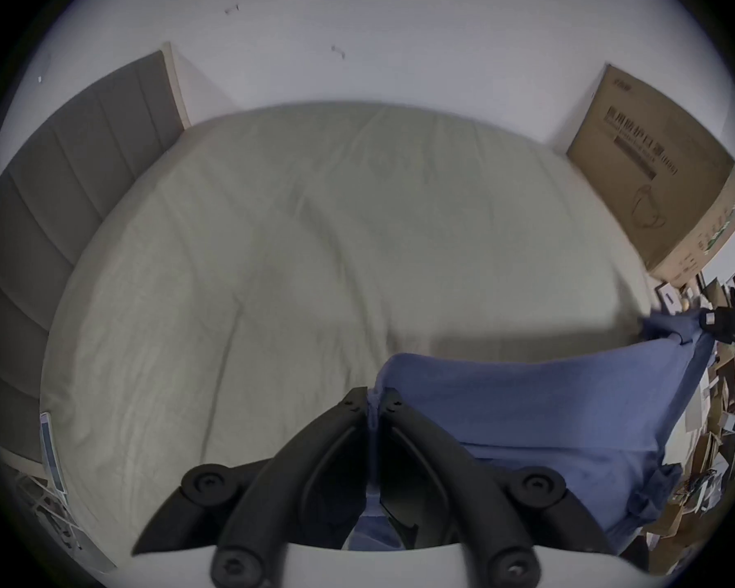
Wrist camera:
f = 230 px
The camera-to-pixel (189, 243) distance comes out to 26 cm.
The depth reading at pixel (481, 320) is 23 cm.
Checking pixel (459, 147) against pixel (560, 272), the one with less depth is pixel (560, 272).
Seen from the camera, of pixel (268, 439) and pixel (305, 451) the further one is pixel (268, 439).
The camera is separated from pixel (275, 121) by 47 cm.
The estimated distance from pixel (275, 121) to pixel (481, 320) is 65 cm.
